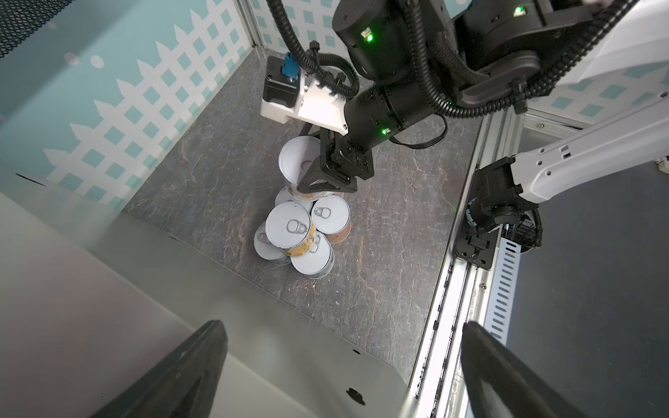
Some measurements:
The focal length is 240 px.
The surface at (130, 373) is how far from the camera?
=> 5.0 inches
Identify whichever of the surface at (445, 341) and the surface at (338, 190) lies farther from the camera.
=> the surface at (445, 341)
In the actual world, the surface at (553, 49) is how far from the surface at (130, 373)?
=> 13.0 inches
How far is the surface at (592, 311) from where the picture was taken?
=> 16.3 inches
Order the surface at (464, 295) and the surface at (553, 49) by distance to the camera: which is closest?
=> the surface at (553, 49)
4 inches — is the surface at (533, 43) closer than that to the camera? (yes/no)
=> no
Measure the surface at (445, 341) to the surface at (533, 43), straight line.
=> 16.6 inches
